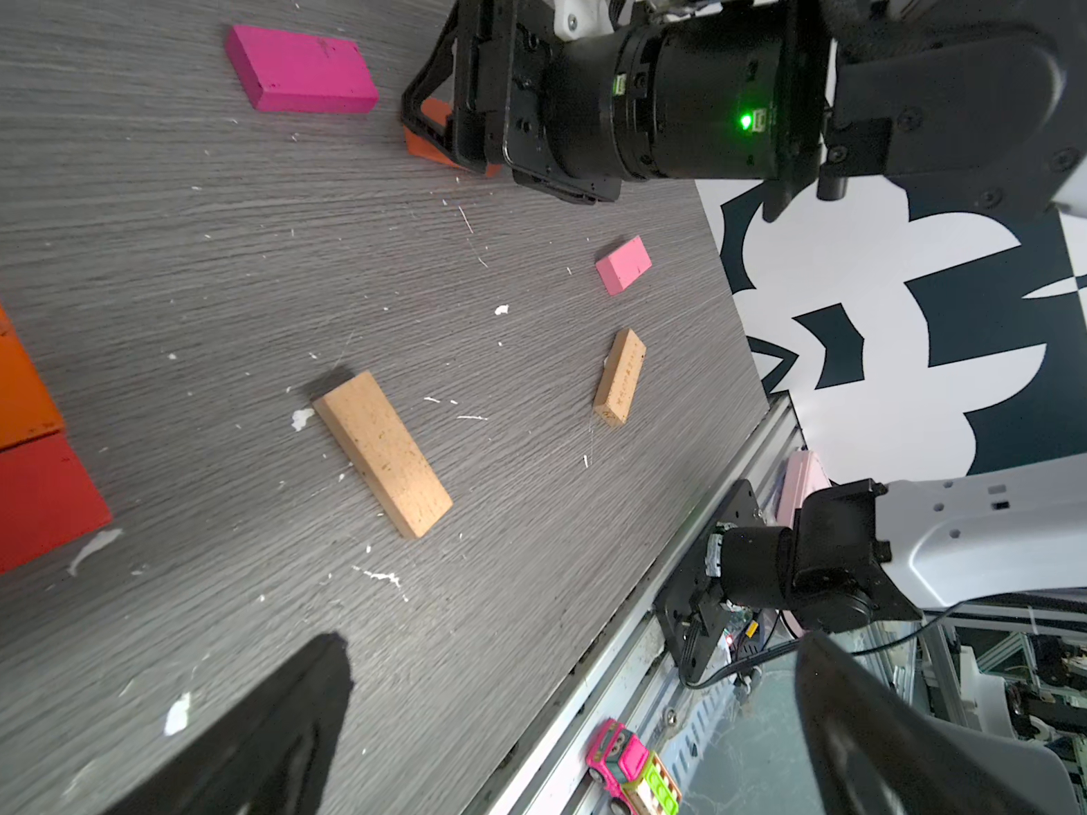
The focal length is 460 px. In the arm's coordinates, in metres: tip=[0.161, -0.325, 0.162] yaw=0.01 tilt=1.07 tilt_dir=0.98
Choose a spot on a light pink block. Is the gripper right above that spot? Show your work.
Light pink block: pixel (300, 73)
Where the gripper would land: (305, 619)
Error right in the picture: about -0.048 m
Error up in the picture: about 0.225 m
Picture right, in the arm's axes = (cos(yaw), sin(yaw)) = (cos(0.01), sin(0.01)) = (1.000, 0.010)
Picture up, in the arm's axes = (-sin(yaw), cos(yaw)) = (-0.010, 1.000)
Move = error right * picture right + error up * picture up = -0.048 * (1.000, 0.010) + 0.225 * (-0.010, 1.000) = (-0.050, 0.225) m
New position = tip + move = (0.161, -0.325) + (-0.050, 0.225) = (0.111, -0.100) m
Length of the move = sqrt((-0.050)^2 + 0.225^2) = 0.230 m
Lined up (within 0.02 m)? 0.230 >= 0.02, so no
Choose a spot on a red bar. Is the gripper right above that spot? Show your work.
Red bar: pixel (10, 506)
Where the gripper would land: (305, 619)
Error right in the picture: about -0.090 m
Error up in the picture: about 0.033 m
Picture right, in the arm's axes = (cos(yaw), sin(yaw)) = (cos(0.01), sin(0.01)) = (1.000, 0.010)
Picture up, in the arm's axes = (-sin(yaw), cos(yaw)) = (-0.010, 1.000)
Move = error right * picture right + error up * picture up = -0.090 * (1.000, 0.010) + 0.033 * (-0.010, 1.000) = (-0.090, 0.032) m
New position = tip + move = (0.161, -0.325) + (-0.090, 0.032) = (0.071, -0.293) m
Length of the move = sqrt((-0.090)^2 + 0.032^2) = 0.096 m
Lined up (within 0.02 m)? 0.096 >= 0.02, so no
